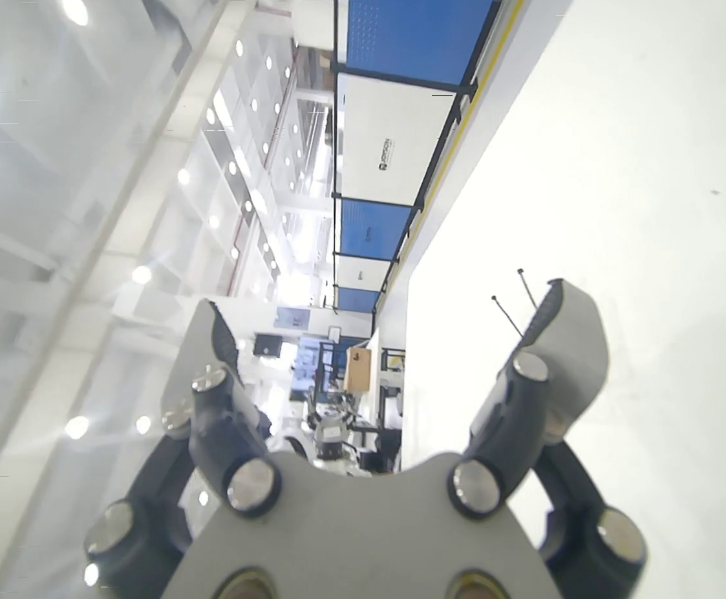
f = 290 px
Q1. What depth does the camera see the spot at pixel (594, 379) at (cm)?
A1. About 7.3 centimetres.

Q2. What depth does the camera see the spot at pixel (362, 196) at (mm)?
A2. About 3208 millimetres.

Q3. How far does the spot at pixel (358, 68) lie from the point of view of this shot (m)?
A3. About 1.947 metres.

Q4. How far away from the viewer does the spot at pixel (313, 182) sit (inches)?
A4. About 206.2 inches.

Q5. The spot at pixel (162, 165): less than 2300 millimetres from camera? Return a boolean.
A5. False

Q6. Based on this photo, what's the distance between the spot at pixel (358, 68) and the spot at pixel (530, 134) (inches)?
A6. About 85.4 inches.

